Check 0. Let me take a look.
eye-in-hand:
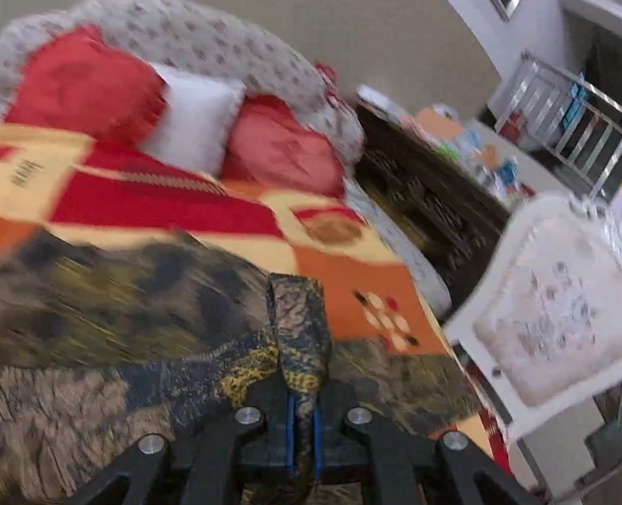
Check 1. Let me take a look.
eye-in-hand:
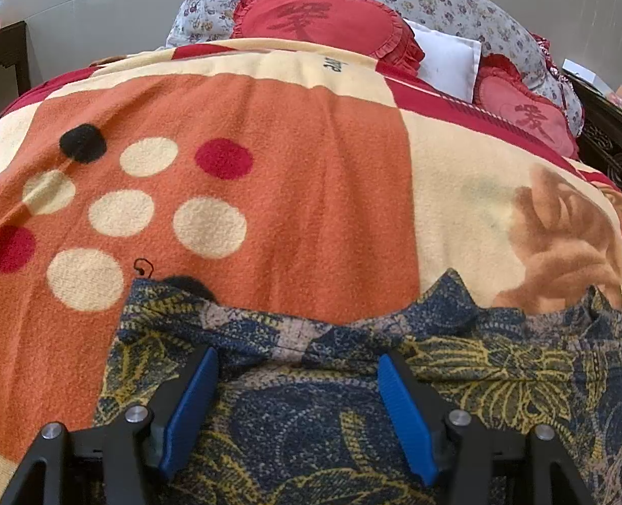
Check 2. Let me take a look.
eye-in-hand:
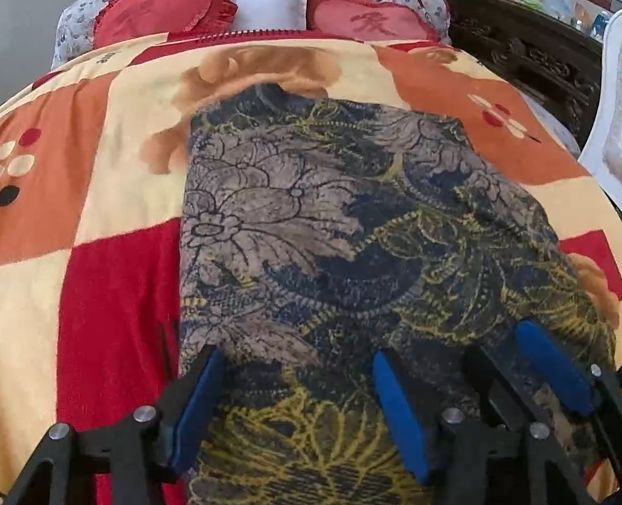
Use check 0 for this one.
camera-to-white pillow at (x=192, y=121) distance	65.3 cm
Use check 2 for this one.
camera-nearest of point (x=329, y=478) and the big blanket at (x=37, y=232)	point (x=329, y=478)
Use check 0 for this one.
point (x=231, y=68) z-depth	75.3 cm
